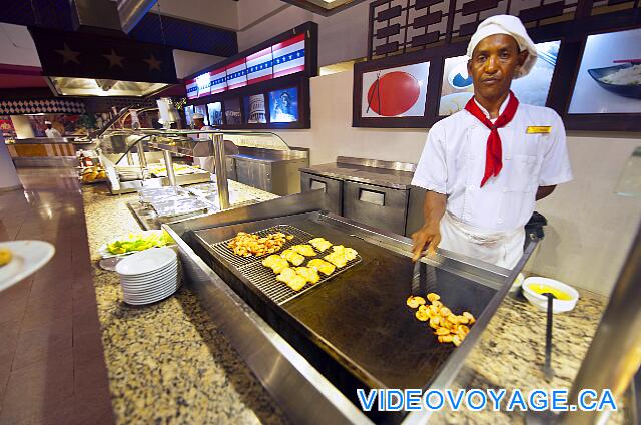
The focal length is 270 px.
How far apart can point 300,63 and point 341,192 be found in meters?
3.00

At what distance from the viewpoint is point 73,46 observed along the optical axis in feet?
14.1

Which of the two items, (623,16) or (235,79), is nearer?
(623,16)

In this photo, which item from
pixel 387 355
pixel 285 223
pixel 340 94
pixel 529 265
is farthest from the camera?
pixel 340 94

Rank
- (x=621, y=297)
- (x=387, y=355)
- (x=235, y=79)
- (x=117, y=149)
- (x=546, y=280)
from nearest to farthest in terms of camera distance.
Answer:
(x=621, y=297), (x=387, y=355), (x=546, y=280), (x=117, y=149), (x=235, y=79)

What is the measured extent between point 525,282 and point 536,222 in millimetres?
890

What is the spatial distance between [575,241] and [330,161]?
3886 mm

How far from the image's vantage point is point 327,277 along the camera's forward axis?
1.36 m

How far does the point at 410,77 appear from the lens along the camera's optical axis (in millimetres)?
3775

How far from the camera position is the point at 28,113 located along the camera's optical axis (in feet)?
44.3

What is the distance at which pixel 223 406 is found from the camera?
0.80m

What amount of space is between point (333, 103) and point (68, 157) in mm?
15944

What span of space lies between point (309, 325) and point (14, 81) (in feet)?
64.0

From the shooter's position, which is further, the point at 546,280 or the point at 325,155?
the point at 325,155

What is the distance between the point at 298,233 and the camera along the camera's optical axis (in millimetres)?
1904

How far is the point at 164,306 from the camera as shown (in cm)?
125

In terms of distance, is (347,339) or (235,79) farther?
(235,79)

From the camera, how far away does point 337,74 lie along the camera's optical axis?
4816mm

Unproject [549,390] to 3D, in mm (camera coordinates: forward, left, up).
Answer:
(837, -717, -557)

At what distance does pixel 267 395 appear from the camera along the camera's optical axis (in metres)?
0.84

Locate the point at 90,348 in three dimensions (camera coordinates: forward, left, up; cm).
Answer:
(246, 211, -125)

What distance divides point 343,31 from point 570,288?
5202 mm

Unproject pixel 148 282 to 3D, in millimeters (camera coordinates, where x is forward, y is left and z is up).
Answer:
(1217, 782, -317)
